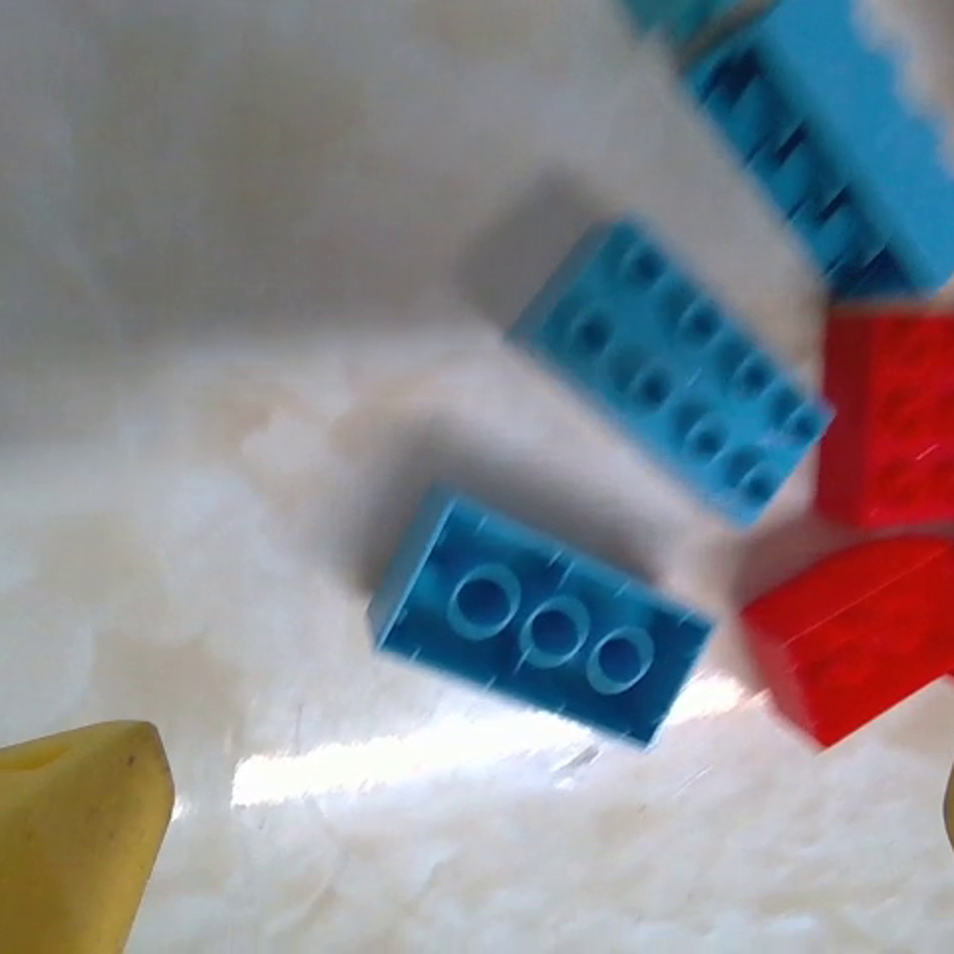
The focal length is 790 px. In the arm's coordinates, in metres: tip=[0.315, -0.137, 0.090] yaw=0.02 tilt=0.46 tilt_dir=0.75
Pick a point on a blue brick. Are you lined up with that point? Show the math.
Blue brick: pixel (483, 601)
Going straight down, the gripper lands at: (452, 620)
Gap right in the image ≈ 0.006 m
Gap up in the image ≈ 0.003 m
Image right, in the arm's axes = (cos(yaw), sin(yaw)) = (cos(0.02), sin(0.02)) = (1.000, 0.020)
Image up, in the arm's axes = (-sin(yaw), cos(yaw)) = (-0.020, 1.000)
Move = gap right × image right + gap up × image up = 0.006 × (1.000, 0.020) + 0.003 × (-0.020, 1.000) = (0.006, 0.003) m
Goal = tip + move = (0.315, -0.137) + (0.006, 0.003) = (0.321, -0.134) m
Length of the move = √(0.006² + 0.003²) = 0.007 m
Lined up (within 0.02 m)? 0.007 < 0.02, so yes
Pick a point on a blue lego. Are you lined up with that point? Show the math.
Blue lego: pixel (794, 88)
Going straight down, the gripper lands at: (452, 620)
Gap right in the image ≈ 0.061 m
Gap up in the image ≈ 0.099 m
Image right, in the arm's axes = (cos(yaw), sin(yaw)) = (cos(0.02), sin(0.02)) = (1.000, 0.020)
Image up, in the arm's axes = (-sin(yaw), cos(yaw)) = (-0.020, 1.000)
Move = gap right × image right + gap up × image up = 0.061 × (1.000, 0.020) + 0.099 × (-0.020, 1.000) = (0.059, 0.100) m
Goal = tip + move = (0.315, -0.137) + (0.059, 0.100) = (0.374, -0.037) m
Length of the move = √(0.059² + 0.100²) = 0.116 m
Lined up (within 0.02 m)? 0.116 ≥ 0.02, so no
